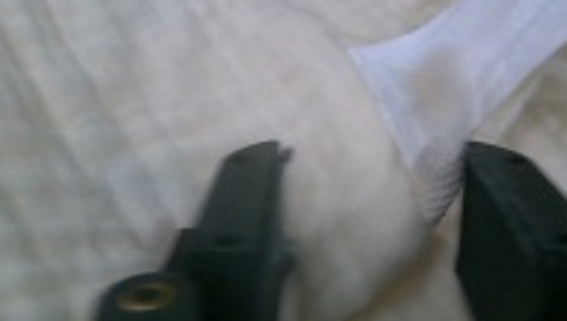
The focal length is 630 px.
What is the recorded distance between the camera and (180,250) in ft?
0.24

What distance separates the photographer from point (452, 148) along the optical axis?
9.9cm

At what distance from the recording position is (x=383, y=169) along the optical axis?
0.10 metres

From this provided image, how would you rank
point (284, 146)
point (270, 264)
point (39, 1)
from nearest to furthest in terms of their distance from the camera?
1. point (270, 264)
2. point (284, 146)
3. point (39, 1)

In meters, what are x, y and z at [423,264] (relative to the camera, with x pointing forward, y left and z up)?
(0.095, -0.021, -0.016)

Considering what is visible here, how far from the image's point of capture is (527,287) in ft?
0.23

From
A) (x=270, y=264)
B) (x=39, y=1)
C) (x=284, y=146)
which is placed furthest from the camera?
(x=39, y=1)

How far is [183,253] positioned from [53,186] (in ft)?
0.11

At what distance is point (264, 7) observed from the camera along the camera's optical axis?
0.398 ft

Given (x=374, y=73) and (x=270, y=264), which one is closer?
(x=270, y=264)

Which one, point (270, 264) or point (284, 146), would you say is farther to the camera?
point (284, 146)

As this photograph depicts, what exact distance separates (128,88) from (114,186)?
0.77 inches

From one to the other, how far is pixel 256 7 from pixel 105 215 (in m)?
0.05

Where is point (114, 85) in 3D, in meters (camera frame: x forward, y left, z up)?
(0.109, 0.029, 0.013)

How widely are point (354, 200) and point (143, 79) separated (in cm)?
4.3

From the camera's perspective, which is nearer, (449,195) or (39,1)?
(449,195)

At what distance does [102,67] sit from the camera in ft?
0.36

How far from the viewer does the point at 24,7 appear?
119mm

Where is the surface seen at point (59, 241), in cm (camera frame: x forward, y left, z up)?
(9.2, 3.2, -1.2)

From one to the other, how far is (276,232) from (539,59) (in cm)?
7.1

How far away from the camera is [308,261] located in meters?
0.09

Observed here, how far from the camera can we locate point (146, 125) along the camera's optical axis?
0.10 m
